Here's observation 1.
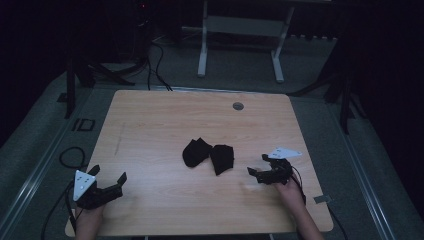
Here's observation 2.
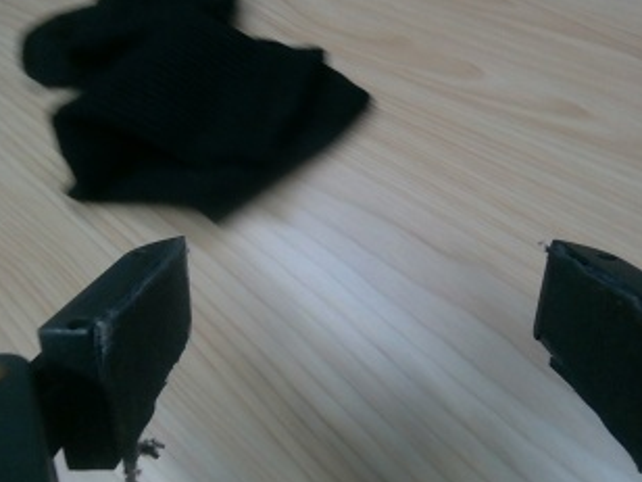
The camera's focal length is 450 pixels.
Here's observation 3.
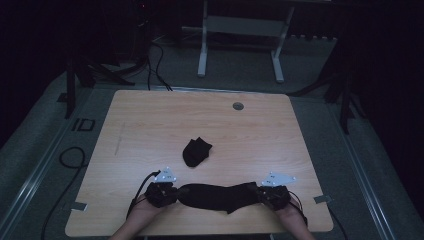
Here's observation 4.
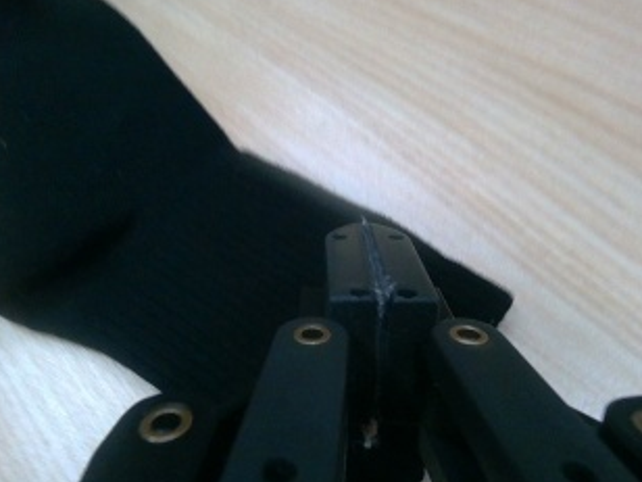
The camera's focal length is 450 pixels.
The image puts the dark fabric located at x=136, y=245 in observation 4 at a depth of 5.1 in.
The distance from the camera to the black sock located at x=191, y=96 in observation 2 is 7.1 in.
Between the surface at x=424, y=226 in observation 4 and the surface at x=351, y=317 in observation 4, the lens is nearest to the surface at x=351, y=317 in observation 4.
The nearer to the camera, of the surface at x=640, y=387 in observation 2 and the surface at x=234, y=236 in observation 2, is the surface at x=640, y=387 in observation 2.
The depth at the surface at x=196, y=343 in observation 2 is 5.7 in.
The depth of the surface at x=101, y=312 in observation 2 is 2.6 in.
